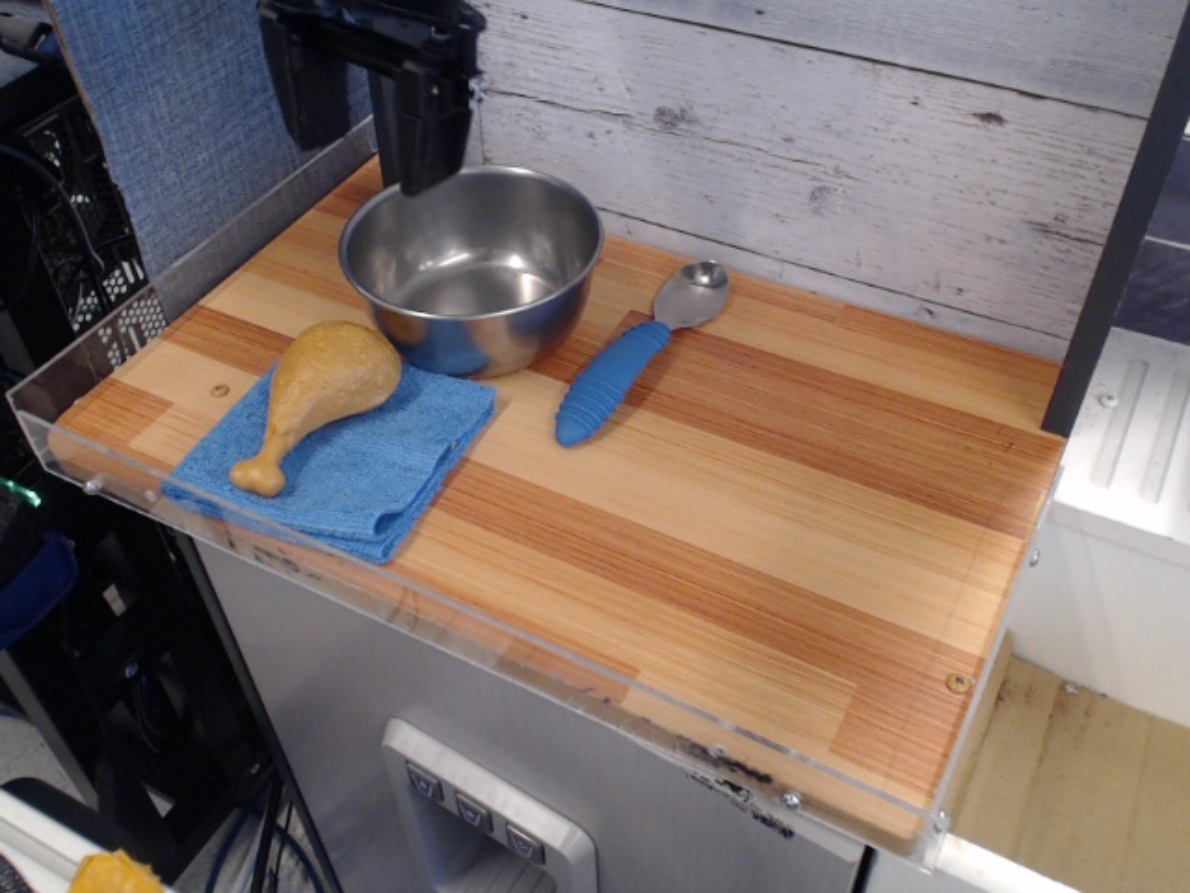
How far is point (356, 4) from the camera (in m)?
0.379
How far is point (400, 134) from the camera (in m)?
0.396
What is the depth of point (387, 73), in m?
0.397
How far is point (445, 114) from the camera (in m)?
0.392
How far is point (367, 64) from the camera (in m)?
0.401
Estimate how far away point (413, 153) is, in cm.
39.7
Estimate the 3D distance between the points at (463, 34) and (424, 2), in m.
0.024
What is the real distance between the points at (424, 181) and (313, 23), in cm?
7.0
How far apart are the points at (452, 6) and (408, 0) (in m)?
0.015
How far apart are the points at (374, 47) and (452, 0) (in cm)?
3.3
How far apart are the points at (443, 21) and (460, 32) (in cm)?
0.7
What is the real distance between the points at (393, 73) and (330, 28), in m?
0.032
